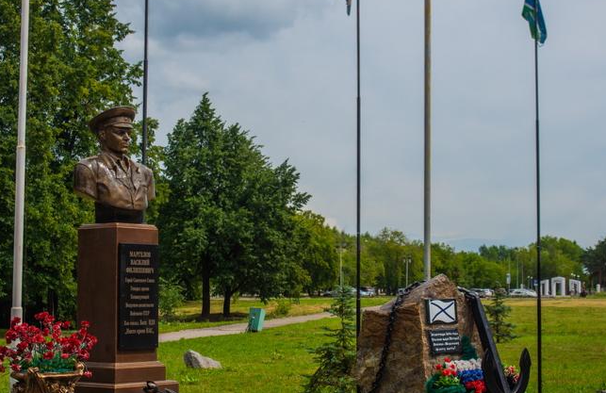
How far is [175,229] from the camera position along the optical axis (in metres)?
48.9

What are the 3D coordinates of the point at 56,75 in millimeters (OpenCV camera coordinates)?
(-8589, -4198, 35095)

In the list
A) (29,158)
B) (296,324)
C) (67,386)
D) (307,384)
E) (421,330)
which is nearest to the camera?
(67,386)

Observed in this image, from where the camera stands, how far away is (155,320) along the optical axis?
12.0m

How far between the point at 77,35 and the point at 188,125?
14855mm

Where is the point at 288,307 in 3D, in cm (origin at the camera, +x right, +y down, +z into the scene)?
(-75, 593, 5412)

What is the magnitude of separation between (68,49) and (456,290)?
2468cm

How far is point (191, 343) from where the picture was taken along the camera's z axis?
33.7 m

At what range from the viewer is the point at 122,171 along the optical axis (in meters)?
12.4

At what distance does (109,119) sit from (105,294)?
7.44ft

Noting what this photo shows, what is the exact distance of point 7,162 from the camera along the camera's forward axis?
34949 mm

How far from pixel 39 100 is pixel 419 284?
22.3 meters

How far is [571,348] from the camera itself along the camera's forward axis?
31.0 meters

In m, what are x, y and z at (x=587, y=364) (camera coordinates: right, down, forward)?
(7.15, 4.21, 25.40)

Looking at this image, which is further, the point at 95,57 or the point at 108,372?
the point at 95,57

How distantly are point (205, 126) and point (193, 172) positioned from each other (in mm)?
3259

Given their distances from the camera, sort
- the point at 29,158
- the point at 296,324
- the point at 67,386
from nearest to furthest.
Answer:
1. the point at 67,386
2. the point at 29,158
3. the point at 296,324

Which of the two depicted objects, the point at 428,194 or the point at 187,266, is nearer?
the point at 428,194

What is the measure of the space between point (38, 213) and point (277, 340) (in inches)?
357

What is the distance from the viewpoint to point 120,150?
12.6 meters

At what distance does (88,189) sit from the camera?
1207 cm

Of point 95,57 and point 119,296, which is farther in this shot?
point 95,57

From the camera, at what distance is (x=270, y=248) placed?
4953 centimetres
